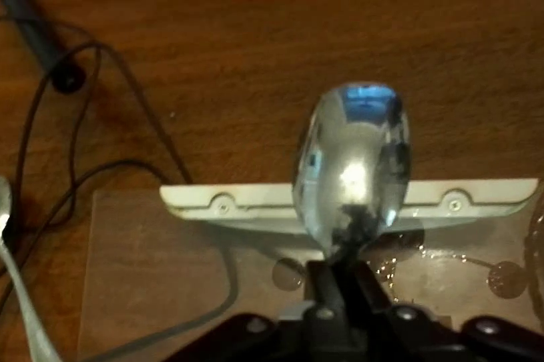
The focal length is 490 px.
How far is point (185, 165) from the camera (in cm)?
32.3
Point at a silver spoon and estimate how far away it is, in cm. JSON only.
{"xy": [353, 167], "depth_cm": 15.1}
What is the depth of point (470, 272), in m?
0.273
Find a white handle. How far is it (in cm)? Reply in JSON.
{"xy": [252, 193], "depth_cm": 26.5}
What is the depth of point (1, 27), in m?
0.383
